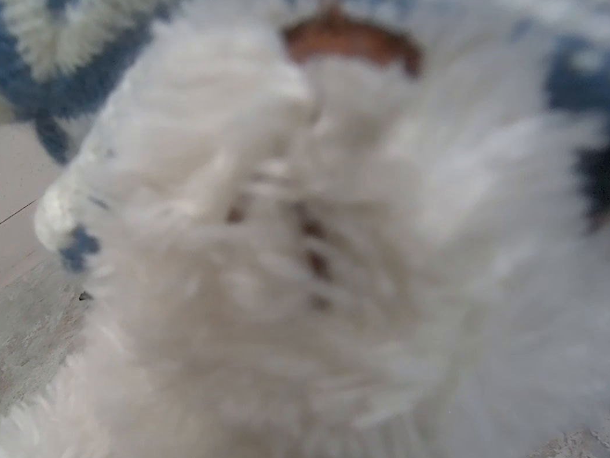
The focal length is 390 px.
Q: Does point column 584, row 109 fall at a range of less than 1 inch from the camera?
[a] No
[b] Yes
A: a
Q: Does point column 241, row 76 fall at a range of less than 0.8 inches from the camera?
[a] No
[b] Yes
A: a
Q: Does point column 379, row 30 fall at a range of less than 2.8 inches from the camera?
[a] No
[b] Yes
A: b
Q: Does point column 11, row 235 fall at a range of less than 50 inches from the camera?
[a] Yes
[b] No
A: a
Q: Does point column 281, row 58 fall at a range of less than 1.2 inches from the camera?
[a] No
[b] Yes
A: a
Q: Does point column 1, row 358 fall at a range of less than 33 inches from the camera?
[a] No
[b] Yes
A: b
